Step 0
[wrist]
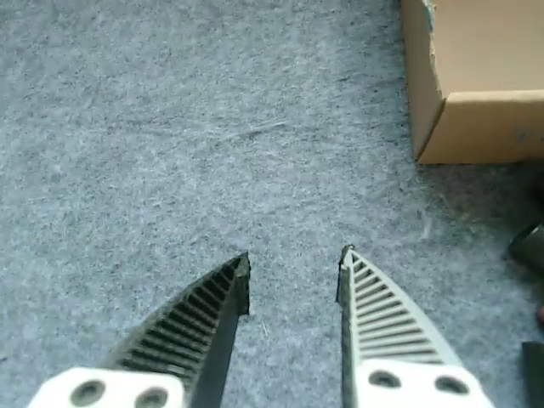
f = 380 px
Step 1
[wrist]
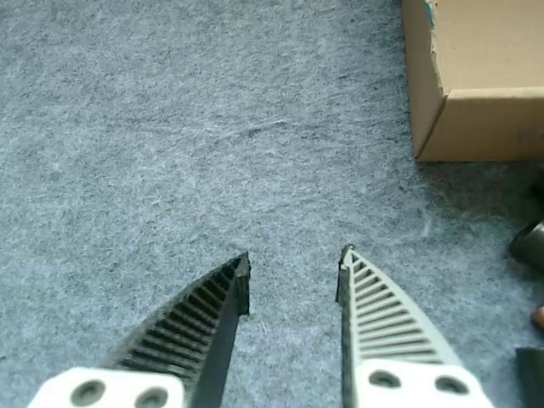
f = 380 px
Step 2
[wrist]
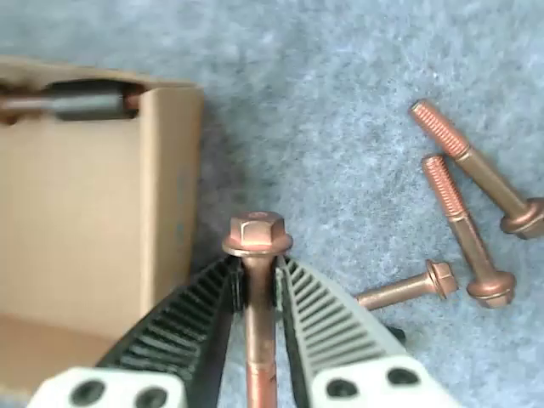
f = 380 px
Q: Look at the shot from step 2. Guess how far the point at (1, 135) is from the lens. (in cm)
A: That's 19.4 centimetres.
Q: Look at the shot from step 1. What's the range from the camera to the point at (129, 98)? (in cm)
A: Roughly 22.9 centimetres.
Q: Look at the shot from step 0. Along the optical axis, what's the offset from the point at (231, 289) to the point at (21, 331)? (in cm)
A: My estimate is 7.7 centimetres.
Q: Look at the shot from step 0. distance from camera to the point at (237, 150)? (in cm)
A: Depth: 20.5 centimetres.
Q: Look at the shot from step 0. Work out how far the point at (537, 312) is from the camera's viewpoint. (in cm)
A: About 15.4 centimetres from the camera.
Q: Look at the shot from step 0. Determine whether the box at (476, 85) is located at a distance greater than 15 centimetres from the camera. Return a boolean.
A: true
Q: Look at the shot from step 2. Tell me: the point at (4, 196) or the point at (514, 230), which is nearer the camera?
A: The point at (514, 230), it seems.
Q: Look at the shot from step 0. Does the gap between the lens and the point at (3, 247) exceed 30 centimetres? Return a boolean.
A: false
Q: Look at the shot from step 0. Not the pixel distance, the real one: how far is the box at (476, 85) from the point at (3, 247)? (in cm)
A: They're about 26.2 centimetres apart.
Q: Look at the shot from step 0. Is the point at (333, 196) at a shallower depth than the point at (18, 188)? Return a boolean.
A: true
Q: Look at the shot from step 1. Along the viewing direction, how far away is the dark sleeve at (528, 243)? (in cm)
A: The dark sleeve at (528, 243) sits about 15.2 centimetres away.
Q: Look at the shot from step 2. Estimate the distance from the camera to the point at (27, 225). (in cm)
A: About 21.1 centimetres from the camera.
